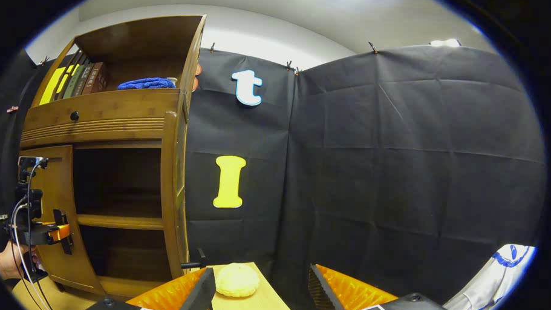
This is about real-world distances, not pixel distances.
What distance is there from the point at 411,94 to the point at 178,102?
32.58 inches

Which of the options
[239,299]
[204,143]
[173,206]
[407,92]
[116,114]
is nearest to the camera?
[173,206]

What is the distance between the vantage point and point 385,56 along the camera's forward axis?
716 millimetres

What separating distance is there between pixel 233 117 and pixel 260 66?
475 millimetres

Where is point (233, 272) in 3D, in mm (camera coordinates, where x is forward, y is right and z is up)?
(555, -143, -470)

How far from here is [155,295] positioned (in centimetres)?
6.9

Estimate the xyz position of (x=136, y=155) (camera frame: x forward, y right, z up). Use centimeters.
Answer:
(67.0, -58.3, 2.1)

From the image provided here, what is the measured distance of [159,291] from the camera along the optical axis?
0.07m

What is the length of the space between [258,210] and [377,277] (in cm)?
77.2

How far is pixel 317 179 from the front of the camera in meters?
0.98

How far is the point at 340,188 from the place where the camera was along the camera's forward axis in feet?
2.80

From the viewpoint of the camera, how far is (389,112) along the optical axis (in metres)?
0.70

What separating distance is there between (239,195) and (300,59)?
123.2cm

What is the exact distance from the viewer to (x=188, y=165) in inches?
35.86

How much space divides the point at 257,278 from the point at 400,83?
1.06 metres

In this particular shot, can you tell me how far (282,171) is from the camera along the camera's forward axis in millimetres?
1181

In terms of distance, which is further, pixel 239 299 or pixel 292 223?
pixel 292 223

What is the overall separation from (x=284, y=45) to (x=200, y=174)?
1268mm

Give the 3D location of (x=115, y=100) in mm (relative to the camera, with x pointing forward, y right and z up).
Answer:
(339, -383, 173)

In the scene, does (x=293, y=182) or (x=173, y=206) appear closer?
(x=173, y=206)

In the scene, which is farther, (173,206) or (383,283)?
(383,283)

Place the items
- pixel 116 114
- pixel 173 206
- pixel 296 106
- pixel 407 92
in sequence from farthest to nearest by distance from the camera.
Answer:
1. pixel 296 106
2. pixel 407 92
3. pixel 116 114
4. pixel 173 206

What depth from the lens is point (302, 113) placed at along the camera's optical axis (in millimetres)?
1174
